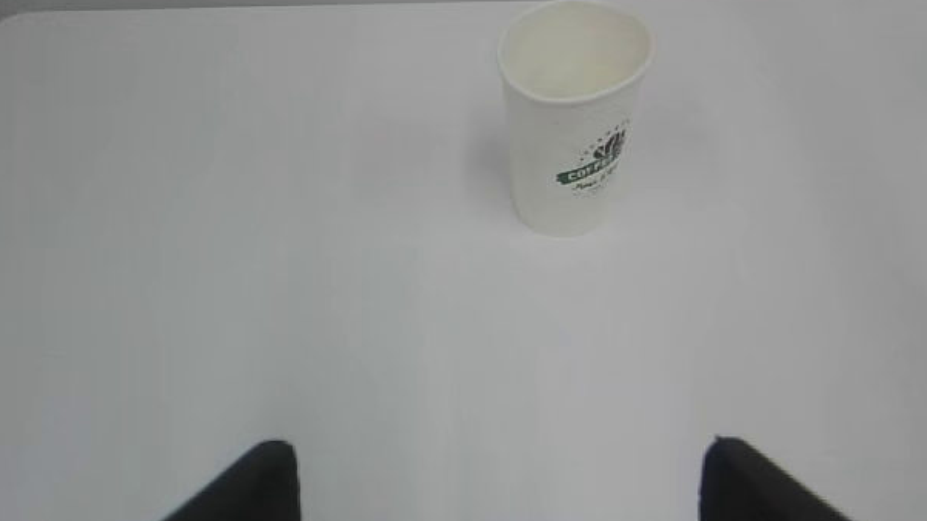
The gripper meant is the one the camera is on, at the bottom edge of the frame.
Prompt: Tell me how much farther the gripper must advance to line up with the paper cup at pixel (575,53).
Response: Around 366 millimeters

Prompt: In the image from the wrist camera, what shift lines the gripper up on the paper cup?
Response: Right 48 millimeters, then up 46 millimeters

